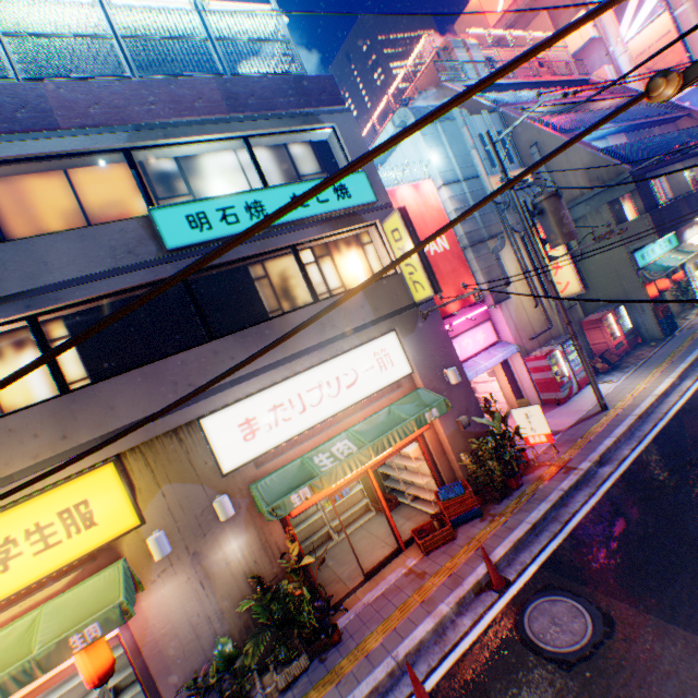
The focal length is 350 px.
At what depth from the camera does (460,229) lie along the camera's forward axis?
13.3 metres

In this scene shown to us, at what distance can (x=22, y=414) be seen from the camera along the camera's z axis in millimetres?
6094

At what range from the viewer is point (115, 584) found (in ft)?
19.7

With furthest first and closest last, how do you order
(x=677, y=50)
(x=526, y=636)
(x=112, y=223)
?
1. (x=677, y=50)
2. (x=112, y=223)
3. (x=526, y=636)

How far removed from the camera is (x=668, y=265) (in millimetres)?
15617

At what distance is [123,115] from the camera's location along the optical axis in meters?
7.58

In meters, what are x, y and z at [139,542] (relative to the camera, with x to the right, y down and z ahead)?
(-4.04, 3.72, 6.71)

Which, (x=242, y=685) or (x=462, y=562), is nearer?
(x=242, y=685)

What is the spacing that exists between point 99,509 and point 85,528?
0.35 meters

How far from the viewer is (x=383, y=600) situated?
7727mm

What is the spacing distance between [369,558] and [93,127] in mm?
12040

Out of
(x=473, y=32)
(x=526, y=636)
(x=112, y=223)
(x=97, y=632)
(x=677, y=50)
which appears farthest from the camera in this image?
(x=677, y=50)

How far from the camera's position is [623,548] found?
22.0 ft

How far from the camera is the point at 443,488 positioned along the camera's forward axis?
382 inches

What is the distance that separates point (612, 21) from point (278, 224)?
38544 millimetres

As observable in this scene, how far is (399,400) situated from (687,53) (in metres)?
37.0

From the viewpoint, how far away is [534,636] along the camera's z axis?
583 cm

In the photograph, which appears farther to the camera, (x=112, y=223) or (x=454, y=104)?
(x=112, y=223)

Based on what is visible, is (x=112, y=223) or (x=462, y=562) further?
(x=462, y=562)

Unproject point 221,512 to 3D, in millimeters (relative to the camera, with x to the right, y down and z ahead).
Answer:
(-2553, 3276, 7012)

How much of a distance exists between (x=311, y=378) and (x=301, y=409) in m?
0.77

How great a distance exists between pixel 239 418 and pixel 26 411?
362 centimetres

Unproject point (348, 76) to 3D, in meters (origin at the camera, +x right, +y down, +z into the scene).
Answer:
(-0.10, -50.29, 64.50)
